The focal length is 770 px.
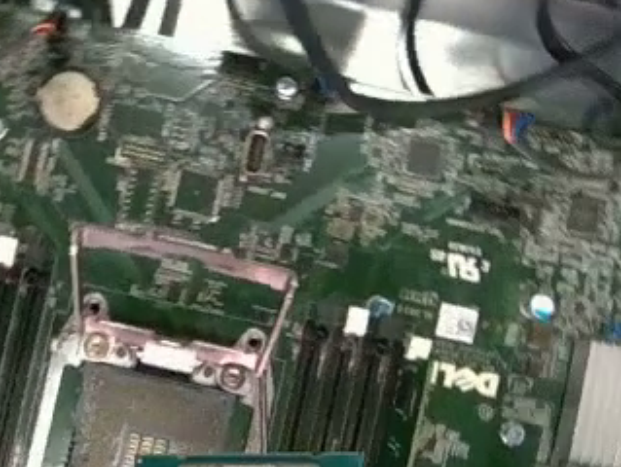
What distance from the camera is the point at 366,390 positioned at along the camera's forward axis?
263mm

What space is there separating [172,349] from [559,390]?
0.441 feet

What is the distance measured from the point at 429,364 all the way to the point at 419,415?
0.015m

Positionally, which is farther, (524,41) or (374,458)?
(524,41)

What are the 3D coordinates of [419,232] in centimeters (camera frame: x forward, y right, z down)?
(27.4, 3.7, 0.0)

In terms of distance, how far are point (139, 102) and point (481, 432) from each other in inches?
6.47

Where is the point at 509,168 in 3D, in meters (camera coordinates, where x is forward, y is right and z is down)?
(0.281, 0.068, -0.022)

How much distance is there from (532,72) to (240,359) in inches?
5.97

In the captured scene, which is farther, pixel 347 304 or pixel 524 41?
pixel 524 41

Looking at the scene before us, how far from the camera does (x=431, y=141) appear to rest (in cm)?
27.7

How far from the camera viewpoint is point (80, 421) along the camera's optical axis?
24.8 cm

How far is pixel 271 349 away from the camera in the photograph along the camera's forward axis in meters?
0.260

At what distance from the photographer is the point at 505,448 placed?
0.272 metres

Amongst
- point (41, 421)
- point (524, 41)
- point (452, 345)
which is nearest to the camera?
point (41, 421)

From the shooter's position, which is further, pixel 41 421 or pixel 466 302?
pixel 466 302

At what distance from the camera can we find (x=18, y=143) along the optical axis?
0.257 meters

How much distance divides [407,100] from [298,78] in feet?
0.132

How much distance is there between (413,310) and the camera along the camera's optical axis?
10.69 inches

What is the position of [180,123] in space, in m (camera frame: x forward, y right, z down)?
(0.265, -0.045, -0.038)

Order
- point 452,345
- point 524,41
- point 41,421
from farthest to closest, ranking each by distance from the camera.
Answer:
point 524,41 → point 452,345 → point 41,421

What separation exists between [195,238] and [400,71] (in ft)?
0.322

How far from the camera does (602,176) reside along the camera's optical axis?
28.4 centimetres

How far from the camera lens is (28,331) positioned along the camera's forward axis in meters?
0.247
